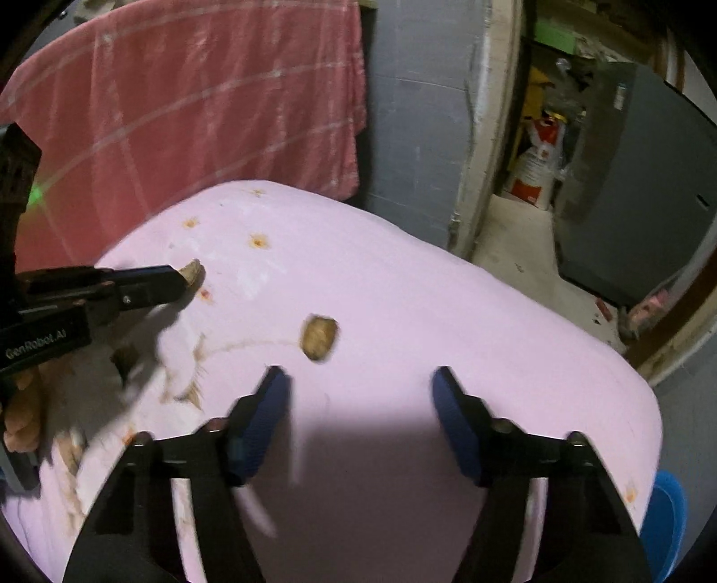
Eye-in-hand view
The camera sees the spot at x=347, y=452 at a depth of 0.098 meters.
The spot at x=174, y=357 is at a depth of 0.122 meters.
Out of the spot at x=372, y=206 and the spot at x=426, y=428, closest to the camera is the spot at x=426, y=428.
The distance from the camera to the spot at x=487, y=234 is 0.980 meters.
Looking through the camera, the spot at x=307, y=254 is about 0.166 meters away.
From where the picture was taken, the spot at x=394, y=215 is about 0.645 meters away.
